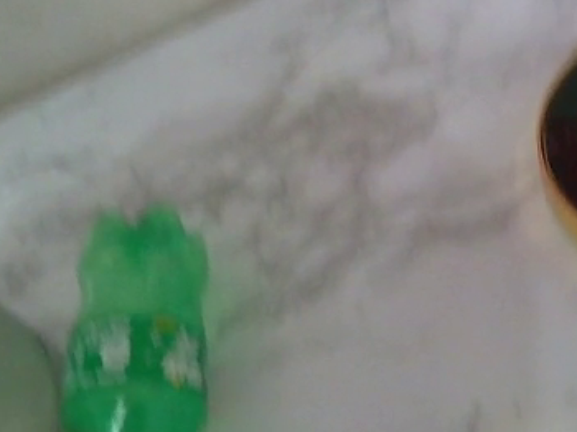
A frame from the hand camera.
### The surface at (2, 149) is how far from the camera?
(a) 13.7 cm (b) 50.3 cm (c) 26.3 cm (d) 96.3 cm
b

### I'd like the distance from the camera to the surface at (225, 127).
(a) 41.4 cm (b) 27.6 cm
a

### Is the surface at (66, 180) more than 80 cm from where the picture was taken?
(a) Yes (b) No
b

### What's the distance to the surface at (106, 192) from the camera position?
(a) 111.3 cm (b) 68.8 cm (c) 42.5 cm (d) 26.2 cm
c

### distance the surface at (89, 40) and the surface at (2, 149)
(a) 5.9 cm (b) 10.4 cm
b

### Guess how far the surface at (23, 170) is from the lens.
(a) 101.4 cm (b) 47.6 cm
b

